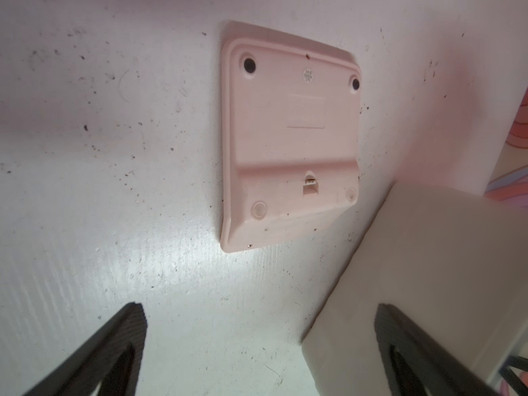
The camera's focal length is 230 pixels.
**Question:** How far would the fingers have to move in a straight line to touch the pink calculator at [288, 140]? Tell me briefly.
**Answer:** Distance is 0.106 meters.

